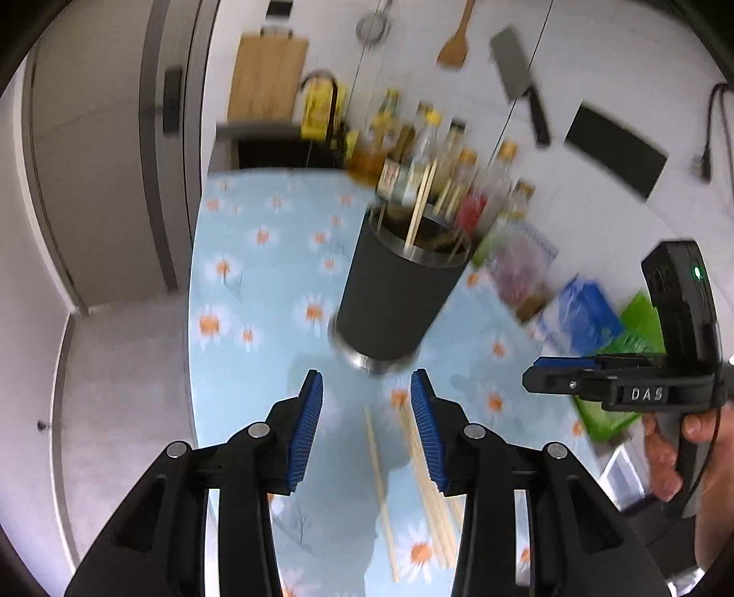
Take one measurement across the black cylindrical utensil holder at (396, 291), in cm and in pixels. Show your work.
Actual size ≈ 18.0 cm
Opposite edges: (373, 372), (422, 218)
Apparent size = sqrt((422 - 373)^2 + (372 - 218)^2) = 162 px
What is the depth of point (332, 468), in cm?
23.5
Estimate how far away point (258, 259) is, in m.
0.405
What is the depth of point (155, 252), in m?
1.079
